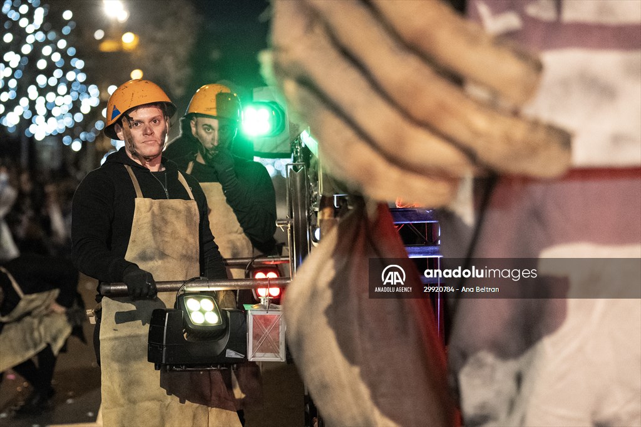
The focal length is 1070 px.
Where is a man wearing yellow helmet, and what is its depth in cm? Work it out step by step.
Pixel: (229, 174)
Edge pixels: (200, 87), (251, 253)
Apparent size = sqrt((251 - 200)**2 + (253 - 87)**2) = 174 px
Actual size ~ 66.0 cm
Depth = focal length * actual size / apparent size = 1070 * 66.0 / 174 = 405.9 cm
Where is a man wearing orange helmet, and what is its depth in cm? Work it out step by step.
Pixel: (141, 257)
Edge pixels: (131, 82), (156, 423)
Apparent size = sqrt((156 - 131)**2 + (423 - 82)**2) = 342 px
Actual size ~ 102.3 cm
Depth = focal length * actual size / apparent size = 1070 * 102.3 / 342 = 320.1 cm
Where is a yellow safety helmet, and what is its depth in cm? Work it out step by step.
Pixel: (134, 100)
Edge pixels: (107, 113), (161, 89)
Apparent size = sqrt((161 - 107)**2 + (113 - 89)**2) = 59 px
Actual size ~ 18.3 cm
Depth = focal length * actual size / apparent size = 1070 * 18.3 / 59 = 331.9 cm
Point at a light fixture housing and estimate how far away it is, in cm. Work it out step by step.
Pixel: (201, 314)
Edge pixels: (181, 293), (220, 334)
Apparent size = sqrt((220 - 181)**2 + (334 - 293)**2) = 57 px
Actual size ~ 15.4 cm
Depth = focal length * actual size / apparent size = 1070 * 15.4 / 57 = 289.1 cm
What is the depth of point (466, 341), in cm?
211.3
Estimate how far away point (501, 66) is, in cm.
194.9
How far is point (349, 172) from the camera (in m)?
2.002
